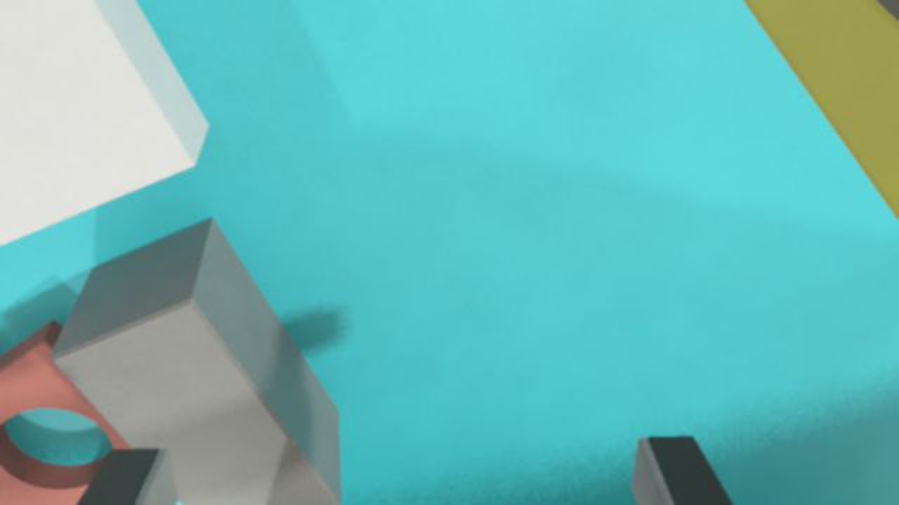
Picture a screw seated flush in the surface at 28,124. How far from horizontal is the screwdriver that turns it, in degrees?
About 90 deg
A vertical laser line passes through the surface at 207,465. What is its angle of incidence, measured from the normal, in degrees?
About 0 deg
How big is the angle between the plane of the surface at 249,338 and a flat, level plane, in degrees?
About 90 deg
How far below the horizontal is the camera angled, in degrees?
About 58 deg
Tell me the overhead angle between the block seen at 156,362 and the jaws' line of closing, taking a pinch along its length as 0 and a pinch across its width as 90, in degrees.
About 69 deg
